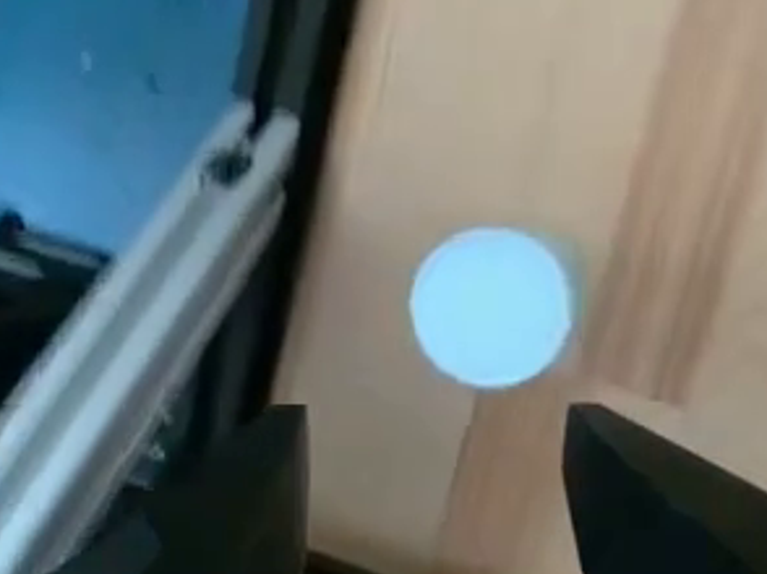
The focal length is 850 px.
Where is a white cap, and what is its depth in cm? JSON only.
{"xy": [491, 303], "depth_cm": 13.9}
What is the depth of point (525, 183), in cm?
19.6
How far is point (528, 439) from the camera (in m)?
0.204
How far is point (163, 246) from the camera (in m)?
0.185
